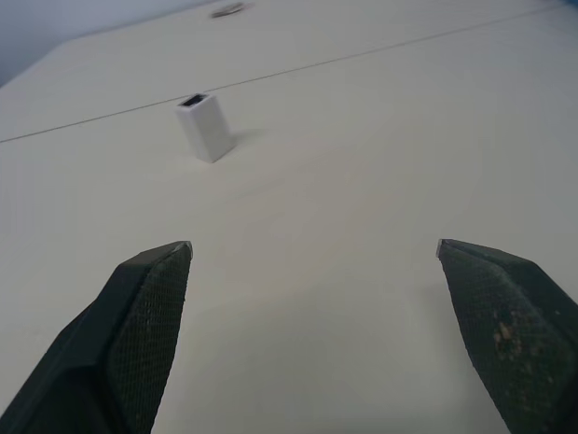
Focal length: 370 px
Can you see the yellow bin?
No

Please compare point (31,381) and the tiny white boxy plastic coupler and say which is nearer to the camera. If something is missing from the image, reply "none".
Point (31,381)

